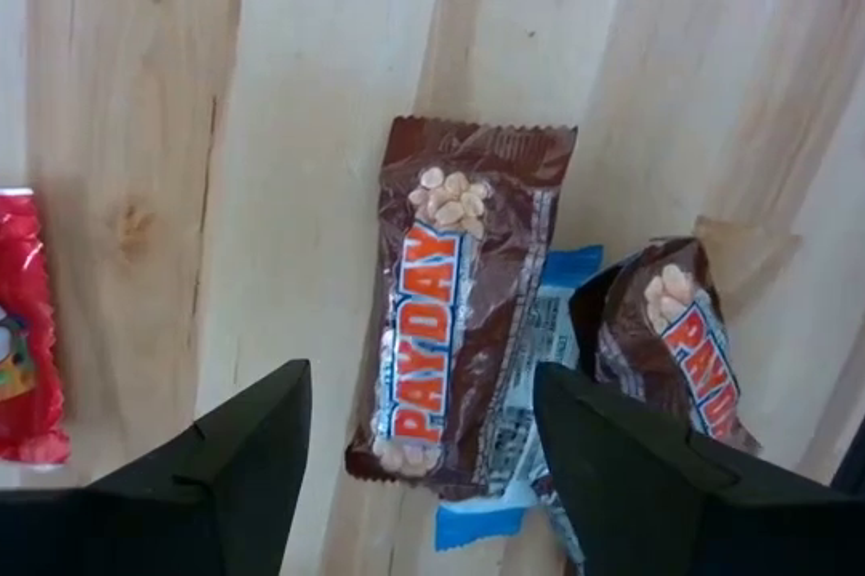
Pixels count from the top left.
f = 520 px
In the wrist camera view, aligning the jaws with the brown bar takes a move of 9 mm to the right and 10 mm up.
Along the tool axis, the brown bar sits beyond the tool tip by 21 mm.
